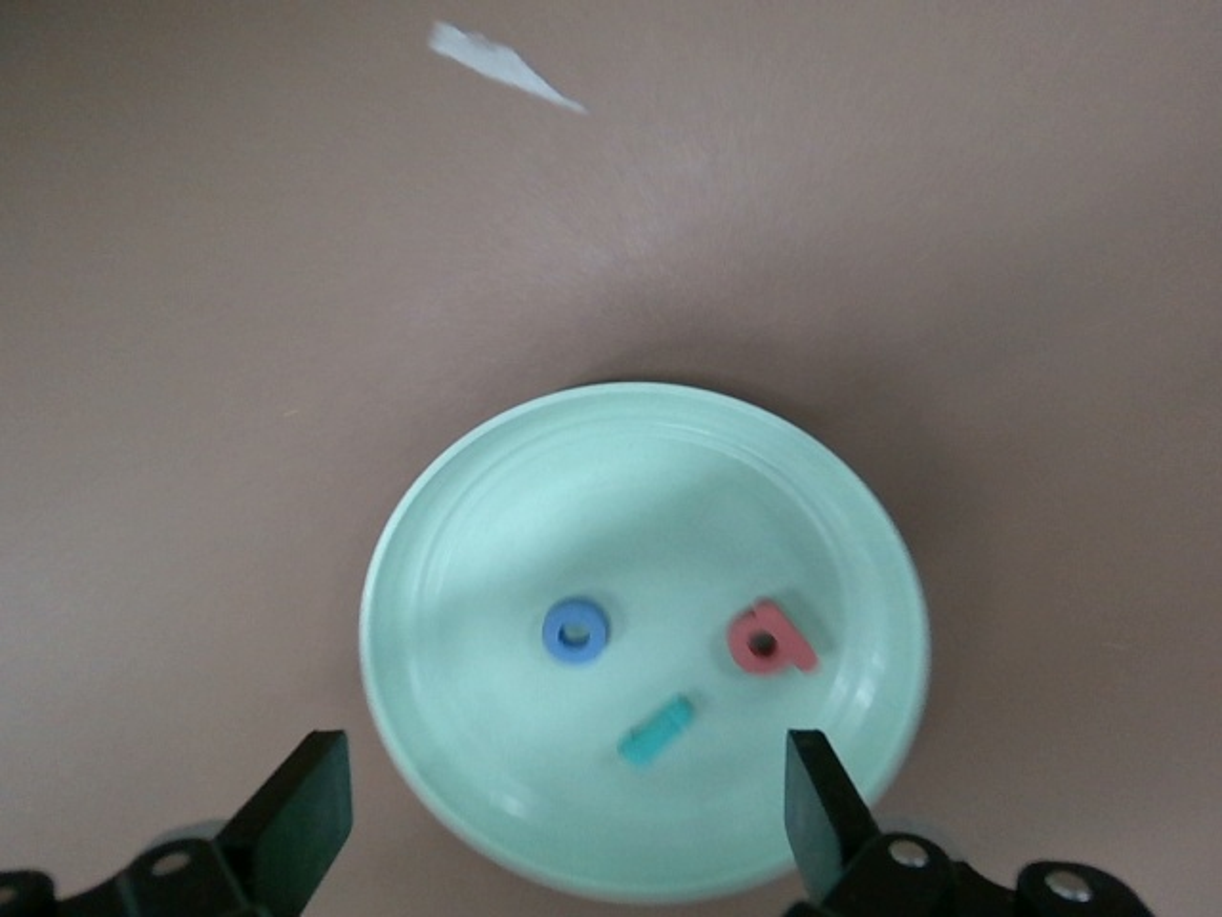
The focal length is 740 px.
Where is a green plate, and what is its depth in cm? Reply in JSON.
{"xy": [669, 505], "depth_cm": 26.2}
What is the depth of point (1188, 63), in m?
0.226
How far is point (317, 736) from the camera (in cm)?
14.3
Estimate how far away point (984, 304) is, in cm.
24.6
